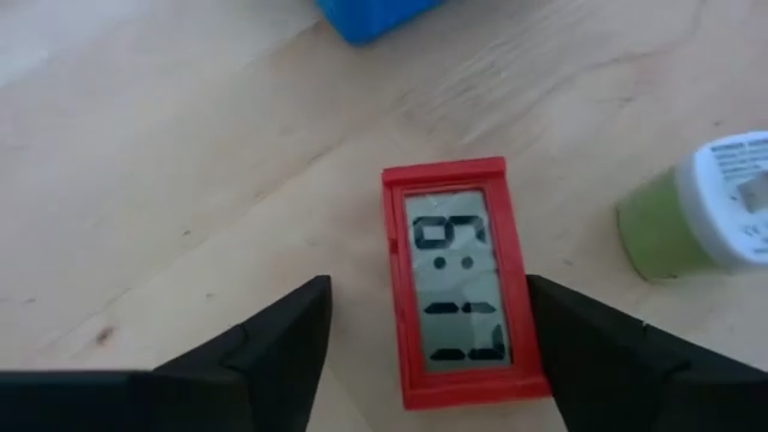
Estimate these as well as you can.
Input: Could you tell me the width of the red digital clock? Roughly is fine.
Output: Approximately 0.03 metres
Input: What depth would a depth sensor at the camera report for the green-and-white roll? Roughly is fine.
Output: Approximately 0.08 metres
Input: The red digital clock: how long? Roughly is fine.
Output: Approximately 0.06 metres
